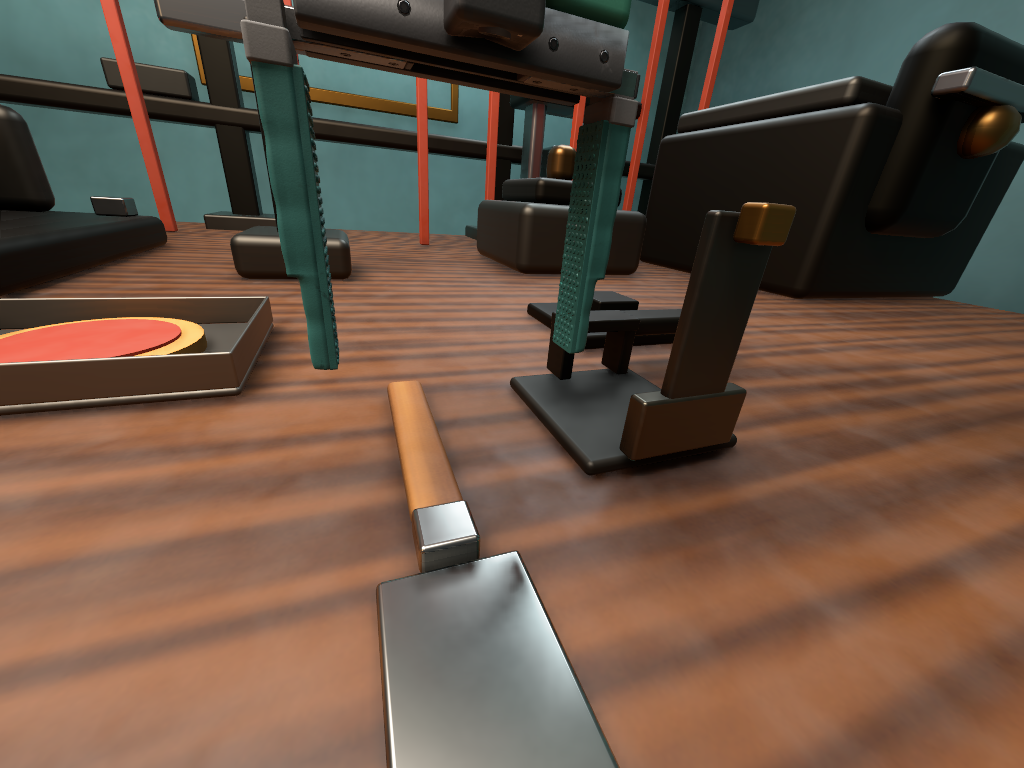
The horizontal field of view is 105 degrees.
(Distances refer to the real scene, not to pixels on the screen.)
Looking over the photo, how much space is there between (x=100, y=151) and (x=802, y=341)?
10.218ft

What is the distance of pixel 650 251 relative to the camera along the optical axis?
140.7 cm

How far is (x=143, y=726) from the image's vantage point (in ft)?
0.426

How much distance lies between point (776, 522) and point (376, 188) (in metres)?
2.825

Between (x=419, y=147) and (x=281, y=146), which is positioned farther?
(x=419, y=147)

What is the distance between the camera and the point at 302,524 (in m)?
0.212

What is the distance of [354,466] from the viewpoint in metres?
0.260

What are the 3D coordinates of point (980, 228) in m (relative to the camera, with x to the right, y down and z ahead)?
(1.313, -0.436, 1.105)

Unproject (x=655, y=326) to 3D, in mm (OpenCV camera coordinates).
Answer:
(153, -61, 422)

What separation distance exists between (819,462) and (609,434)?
0.167 metres

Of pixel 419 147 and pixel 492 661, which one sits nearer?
pixel 492 661

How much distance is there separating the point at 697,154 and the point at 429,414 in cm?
129.5

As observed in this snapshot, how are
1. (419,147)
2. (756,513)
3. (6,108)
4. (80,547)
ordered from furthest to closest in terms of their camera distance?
1. (419,147)
2. (6,108)
3. (756,513)
4. (80,547)

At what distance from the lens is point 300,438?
0.285 metres

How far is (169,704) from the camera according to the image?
0.136 metres

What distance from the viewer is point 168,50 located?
1.951 meters

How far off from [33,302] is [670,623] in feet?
2.095

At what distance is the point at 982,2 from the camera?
1.613m

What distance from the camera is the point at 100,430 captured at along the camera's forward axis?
0.276 meters

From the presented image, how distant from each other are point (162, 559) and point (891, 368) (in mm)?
772

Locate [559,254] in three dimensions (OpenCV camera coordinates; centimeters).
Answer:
(12.2, -33.2, 101.0)

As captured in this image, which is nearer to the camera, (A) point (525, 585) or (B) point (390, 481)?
(A) point (525, 585)

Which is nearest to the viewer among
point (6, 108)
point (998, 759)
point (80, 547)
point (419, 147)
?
point (998, 759)
